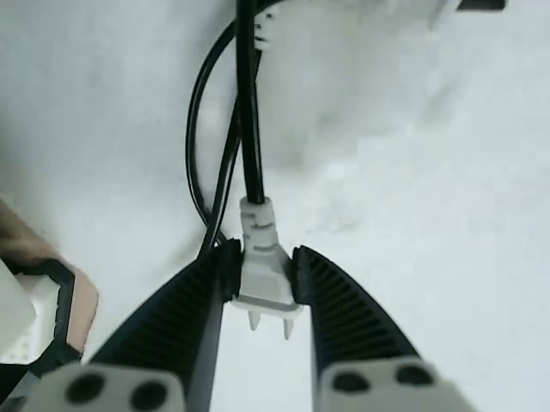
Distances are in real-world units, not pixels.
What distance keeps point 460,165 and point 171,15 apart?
4.41 inches

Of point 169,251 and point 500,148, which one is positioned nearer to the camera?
point 500,148

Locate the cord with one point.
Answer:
(250, 130)

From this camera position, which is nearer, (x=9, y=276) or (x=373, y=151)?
(x=373, y=151)

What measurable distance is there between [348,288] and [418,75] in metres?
0.07

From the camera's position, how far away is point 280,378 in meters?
0.21

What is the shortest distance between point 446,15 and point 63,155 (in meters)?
0.15

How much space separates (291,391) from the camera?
217 mm

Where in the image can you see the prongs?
(254,320)

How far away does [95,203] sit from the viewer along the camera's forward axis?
16.9cm

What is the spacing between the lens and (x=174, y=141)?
0.491 ft

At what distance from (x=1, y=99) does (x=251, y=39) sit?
0.359 ft

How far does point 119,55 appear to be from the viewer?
13.6 centimetres

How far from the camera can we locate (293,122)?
0.14 meters

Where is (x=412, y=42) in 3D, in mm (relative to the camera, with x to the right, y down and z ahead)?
(40, -51, 122)

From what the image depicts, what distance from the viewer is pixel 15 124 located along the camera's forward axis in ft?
0.51

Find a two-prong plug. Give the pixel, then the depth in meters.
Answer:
(259, 283), 0.125 meters

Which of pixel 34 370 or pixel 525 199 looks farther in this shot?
pixel 34 370

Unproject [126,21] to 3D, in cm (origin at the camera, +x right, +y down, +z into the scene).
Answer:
(-5.3, -6.2, 13.0)

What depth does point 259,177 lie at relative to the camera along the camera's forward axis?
0.12m
